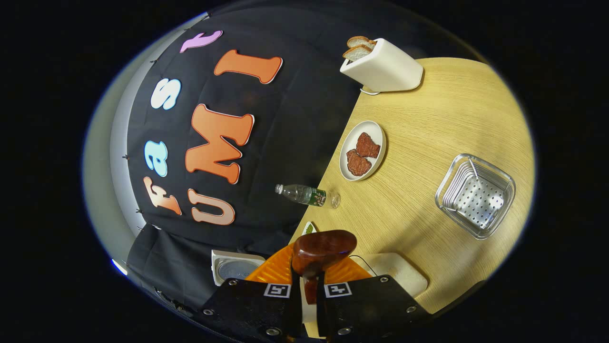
Depth to the point at (398,219), please. [mm]
=> Maybe 264 millimeters.
I'd like the distance from the camera to the point at (334,145). [mm]
=> 712 millimeters, roughly.
How do the point at (394,173) and the point at (287,183) compare, which is closer to the camera?
=> The point at (394,173) is closest.
depth from camera for the point at (378,176)
[mm]
=> Around 365 millimeters.
Could you tell me how far apart the point at (378,176) and the point at (394,173) really are (mm)?
=> Roughly 53 millimeters.
What distance separates the point at (230,172) from the camera (mm)?
=> 698 millimeters, roughly.
